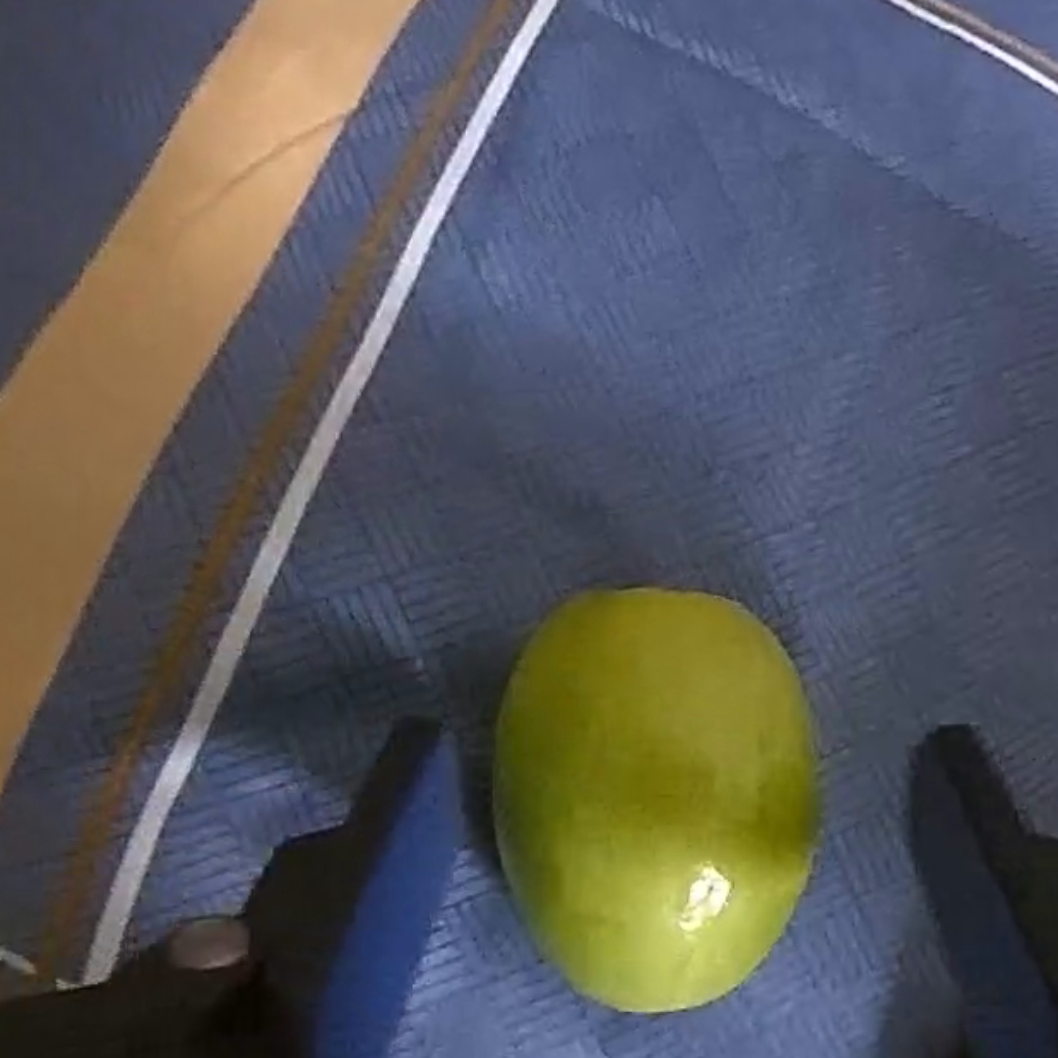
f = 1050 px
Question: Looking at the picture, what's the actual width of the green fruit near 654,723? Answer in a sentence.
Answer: The real-world width of the green fruit near 654,723 is close to 3.6 cm.

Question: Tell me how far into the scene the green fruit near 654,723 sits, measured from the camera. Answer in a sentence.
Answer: The camera is separated from the green fruit near 654,723 by 10.8 cm.

